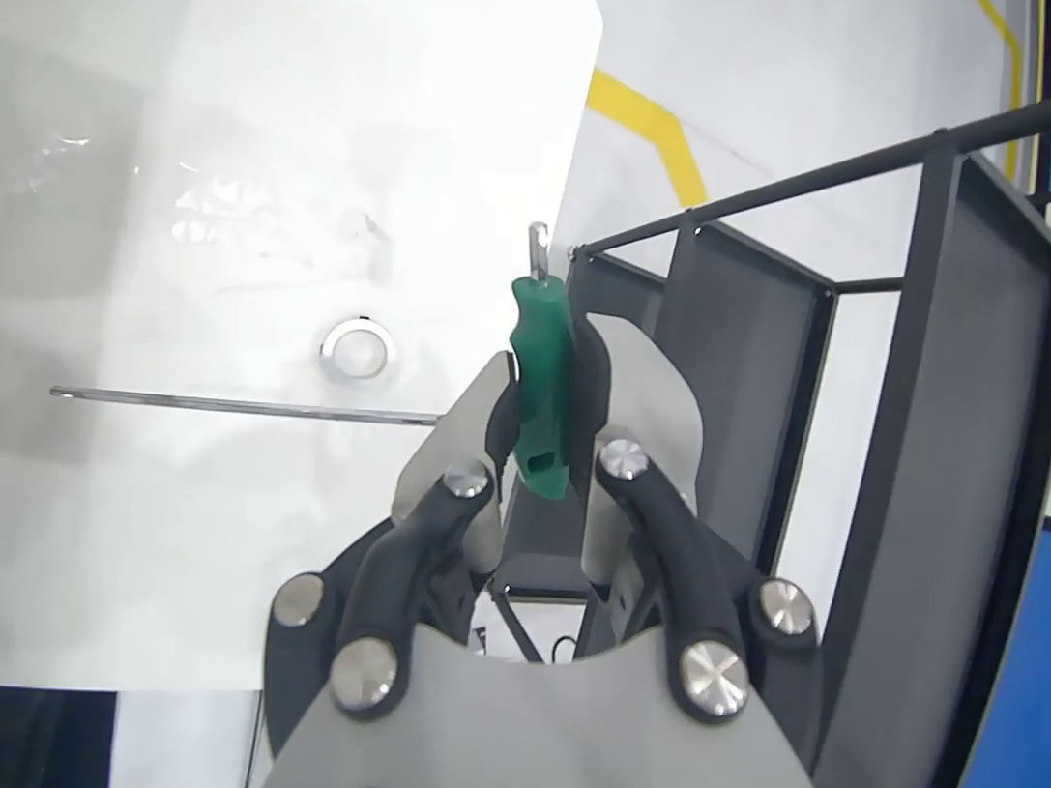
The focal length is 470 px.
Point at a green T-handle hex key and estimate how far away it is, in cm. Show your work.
Location: (540, 337)
Edge pixels: (517, 361), (572, 361)
Apparent span = 572 - 517 = 55 px
Real span ≈ 1.4 cm
Distance from the camera = focal length × real span / apparent span = 470 × 1.4 / 55 = 12.0 cm
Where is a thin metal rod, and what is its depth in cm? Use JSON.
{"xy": [58, 391], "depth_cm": 25.6}
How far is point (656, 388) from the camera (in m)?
0.10
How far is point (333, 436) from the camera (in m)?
0.33
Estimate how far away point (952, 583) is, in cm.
44.8
